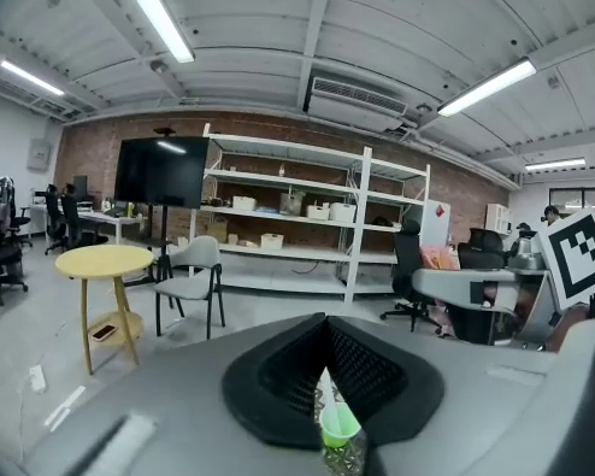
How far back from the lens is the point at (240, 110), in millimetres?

Around 2382 millimetres.

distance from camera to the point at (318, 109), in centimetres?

Around 218.3 centimetres.

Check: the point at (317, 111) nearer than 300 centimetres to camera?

Yep.

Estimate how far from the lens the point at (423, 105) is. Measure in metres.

Around 1.487 metres.

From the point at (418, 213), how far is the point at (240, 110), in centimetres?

Around 308.4 centimetres.

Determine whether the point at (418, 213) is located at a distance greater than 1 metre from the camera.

Yep.

